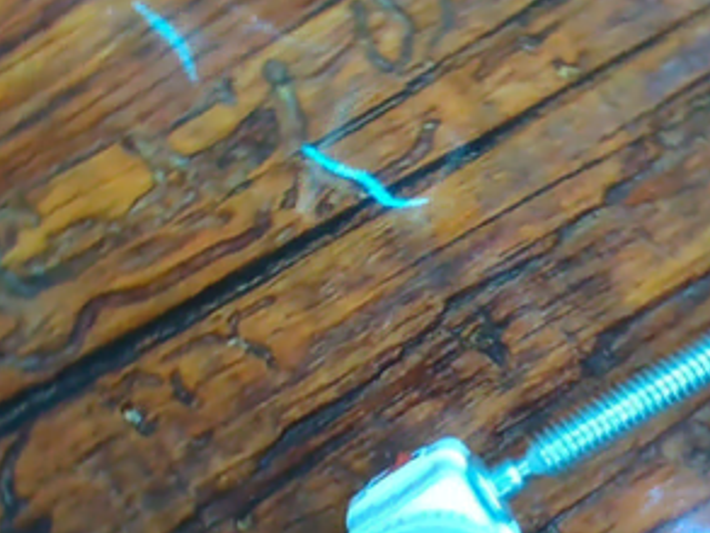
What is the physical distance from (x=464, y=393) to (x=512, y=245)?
5.0 cm

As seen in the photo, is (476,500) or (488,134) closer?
(476,500)

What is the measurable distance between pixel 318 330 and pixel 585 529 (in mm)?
108

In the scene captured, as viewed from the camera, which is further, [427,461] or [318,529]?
[318,529]

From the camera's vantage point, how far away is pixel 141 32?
35.5 cm

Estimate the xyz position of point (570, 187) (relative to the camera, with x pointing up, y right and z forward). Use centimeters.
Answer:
(2.5, 6.9, 34.5)

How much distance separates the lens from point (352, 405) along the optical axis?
1.159 feet

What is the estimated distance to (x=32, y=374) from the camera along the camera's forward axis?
36.1 centimetres

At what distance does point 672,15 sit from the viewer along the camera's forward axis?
34.0 cm

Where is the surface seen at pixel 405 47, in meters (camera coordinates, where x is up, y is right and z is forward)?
(0.069, 0.016, 0.348)

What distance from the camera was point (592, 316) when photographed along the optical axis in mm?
345

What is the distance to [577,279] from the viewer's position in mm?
345

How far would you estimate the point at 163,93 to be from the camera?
355 mm

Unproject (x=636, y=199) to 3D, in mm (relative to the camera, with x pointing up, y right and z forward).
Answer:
(21, 89, 343)

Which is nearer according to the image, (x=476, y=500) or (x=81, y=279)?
(x=476, y=500)

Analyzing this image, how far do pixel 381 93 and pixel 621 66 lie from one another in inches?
3.01

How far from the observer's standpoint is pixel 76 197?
35.8cm

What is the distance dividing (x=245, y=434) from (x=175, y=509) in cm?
3.3

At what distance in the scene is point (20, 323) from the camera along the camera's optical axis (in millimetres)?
361

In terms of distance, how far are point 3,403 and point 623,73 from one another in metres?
0.224
